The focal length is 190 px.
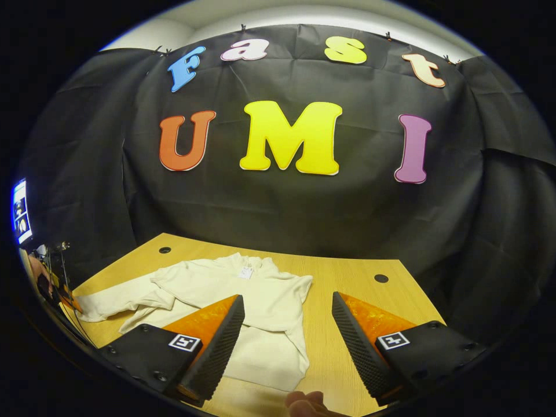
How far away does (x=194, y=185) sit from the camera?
2.405 ft

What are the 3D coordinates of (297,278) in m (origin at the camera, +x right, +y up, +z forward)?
(0.058, -0.240, 0.518)

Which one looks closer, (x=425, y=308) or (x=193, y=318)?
(x=193, y=318)

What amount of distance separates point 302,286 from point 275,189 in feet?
1.297

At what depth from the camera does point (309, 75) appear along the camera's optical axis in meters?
0.553

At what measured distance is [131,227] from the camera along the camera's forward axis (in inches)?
33.59

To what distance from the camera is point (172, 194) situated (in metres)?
0.766

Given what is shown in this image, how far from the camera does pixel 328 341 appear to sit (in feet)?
0.950

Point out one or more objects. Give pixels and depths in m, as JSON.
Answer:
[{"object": "cream garment", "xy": [259, 313], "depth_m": 0.364}, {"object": "wooden table", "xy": [357, 271], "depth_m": 0.591}]

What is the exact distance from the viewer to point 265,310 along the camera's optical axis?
37.2cm

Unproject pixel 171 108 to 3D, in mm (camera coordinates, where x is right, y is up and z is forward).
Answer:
(-513, 538, 649)

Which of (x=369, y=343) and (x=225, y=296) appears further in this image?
(x=225, y=296)

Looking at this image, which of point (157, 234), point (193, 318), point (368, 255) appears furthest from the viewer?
point (157, 234)

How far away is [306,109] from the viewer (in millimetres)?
583

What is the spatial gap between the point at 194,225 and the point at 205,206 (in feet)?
0.409

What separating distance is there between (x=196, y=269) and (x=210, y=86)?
2.733 ft

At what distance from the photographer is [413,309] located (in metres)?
0.345

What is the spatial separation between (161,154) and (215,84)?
1.442 feet
